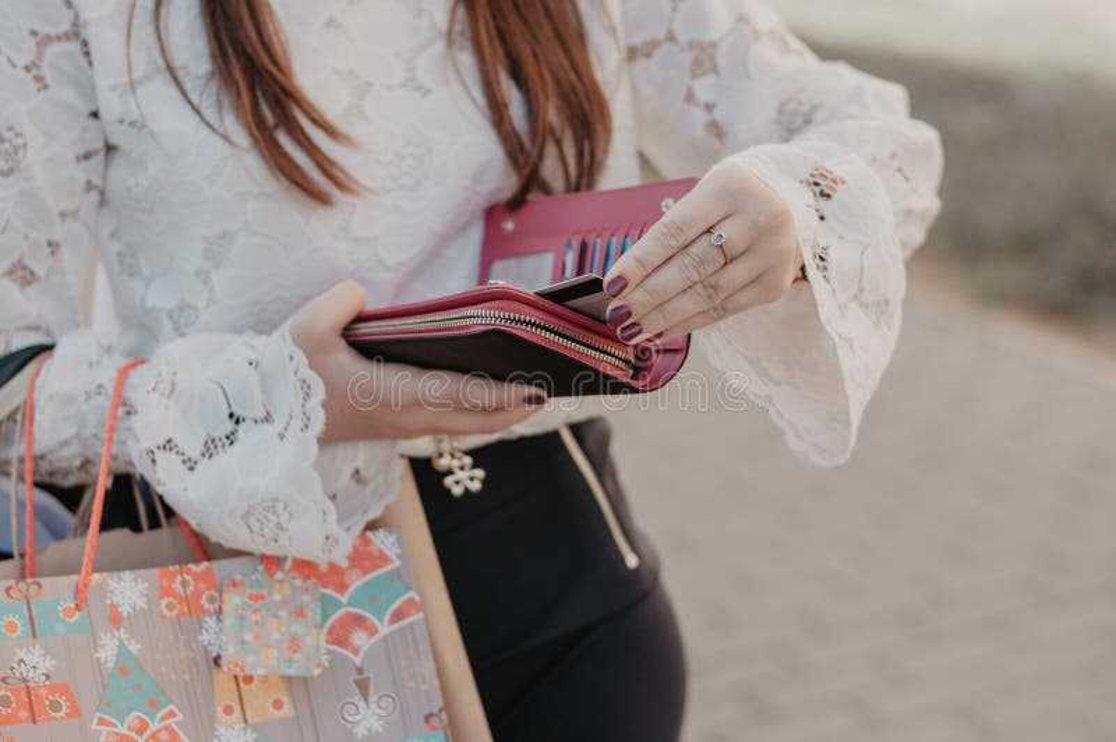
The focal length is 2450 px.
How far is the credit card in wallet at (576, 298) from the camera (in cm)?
118.3
